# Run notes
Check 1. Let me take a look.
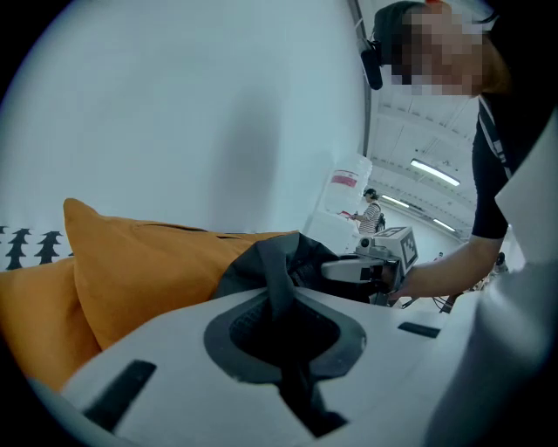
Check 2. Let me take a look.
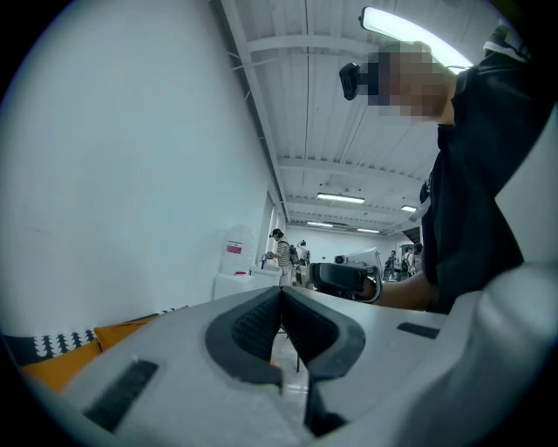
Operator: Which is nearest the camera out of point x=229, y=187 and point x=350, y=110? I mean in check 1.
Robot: point x=229, y=187
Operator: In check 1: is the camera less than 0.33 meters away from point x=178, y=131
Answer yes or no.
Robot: yes
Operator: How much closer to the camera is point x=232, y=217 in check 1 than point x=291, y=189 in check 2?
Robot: 3.239 meters
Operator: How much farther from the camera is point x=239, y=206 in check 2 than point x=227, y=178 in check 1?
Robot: 1.172 meters
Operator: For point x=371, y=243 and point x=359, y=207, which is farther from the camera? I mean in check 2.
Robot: point x=371, y=243
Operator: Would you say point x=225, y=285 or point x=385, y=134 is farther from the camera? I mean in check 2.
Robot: point x=385, y=134
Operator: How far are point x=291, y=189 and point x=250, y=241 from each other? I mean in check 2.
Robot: 2.757 meters
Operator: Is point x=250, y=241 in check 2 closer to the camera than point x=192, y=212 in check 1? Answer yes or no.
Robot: no
